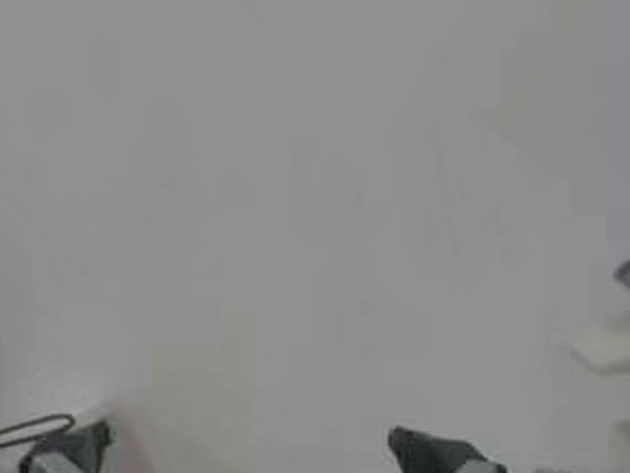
**Question:** Is pixel [237, 209] at less than 1 meter from the camera?
(A) No (B) Yes
**Answer:** B

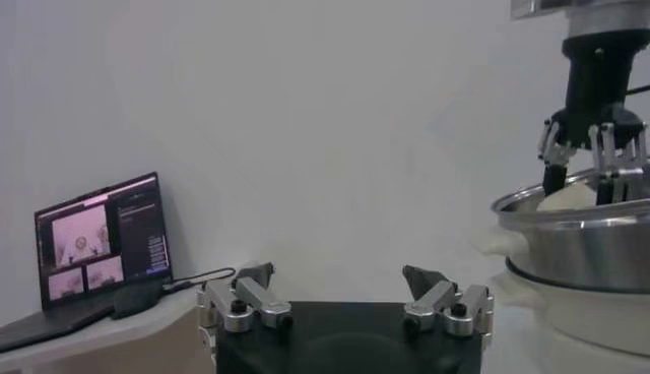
**Question:** Is pixel [577, 324] at less than 0.18 meters from the camera?
(A) Yes (B) No
**Answer:** B

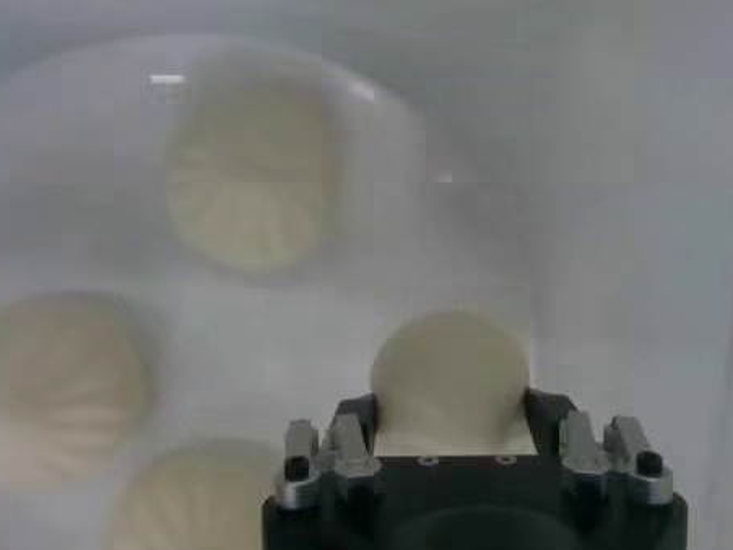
**Question:** Is pixel [124, 87] at less than 0.2 meters from the camera?
(A) No (B) Yes
**Answer:** A

